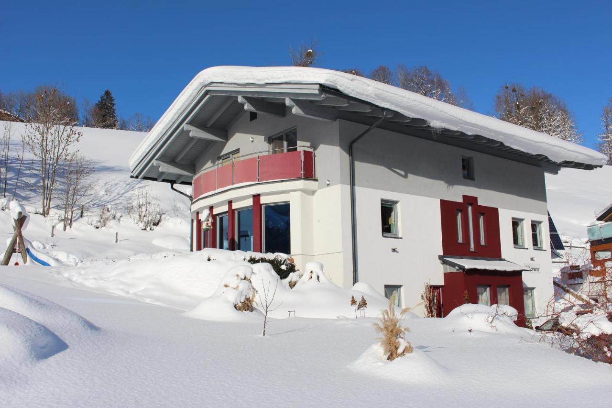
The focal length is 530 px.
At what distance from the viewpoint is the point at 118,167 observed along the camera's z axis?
47.6 meters

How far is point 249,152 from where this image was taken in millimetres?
19250

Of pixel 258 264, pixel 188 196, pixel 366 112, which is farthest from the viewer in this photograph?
pixel 188 196

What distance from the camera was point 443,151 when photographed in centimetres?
1873

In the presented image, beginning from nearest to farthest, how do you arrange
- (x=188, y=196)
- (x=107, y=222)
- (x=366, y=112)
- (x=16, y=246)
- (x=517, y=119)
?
(x=366, y=112) < (x=16, y=246) < (x=188, y=196) < (x=107, y=222) < (x=517, y=119)

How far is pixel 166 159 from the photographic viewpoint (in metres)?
22.9

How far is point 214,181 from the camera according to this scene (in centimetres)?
1920

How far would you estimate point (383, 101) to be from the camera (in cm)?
1395

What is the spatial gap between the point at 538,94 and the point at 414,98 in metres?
57.9

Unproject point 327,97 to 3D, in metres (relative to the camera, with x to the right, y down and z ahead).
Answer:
(0.55, -2.77, 13.76)

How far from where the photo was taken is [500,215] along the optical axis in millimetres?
20641

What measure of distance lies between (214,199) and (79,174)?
25.4 metres

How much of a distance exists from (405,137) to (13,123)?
4999cm

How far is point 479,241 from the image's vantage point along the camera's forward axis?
64.3 ft

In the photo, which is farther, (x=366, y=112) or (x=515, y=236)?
(x=515, y=236)

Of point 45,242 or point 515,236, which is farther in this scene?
point 45,242

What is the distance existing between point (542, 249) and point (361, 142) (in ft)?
35.7

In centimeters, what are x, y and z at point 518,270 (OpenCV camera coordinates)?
(778, 246, 1944)

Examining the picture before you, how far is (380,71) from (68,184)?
39862 mm

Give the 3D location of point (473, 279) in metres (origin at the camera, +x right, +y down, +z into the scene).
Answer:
(5.60, 2.52, 17.70)

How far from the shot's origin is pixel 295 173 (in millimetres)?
16250

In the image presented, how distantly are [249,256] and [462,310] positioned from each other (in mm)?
6262

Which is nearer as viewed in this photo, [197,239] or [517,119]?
[197,239]
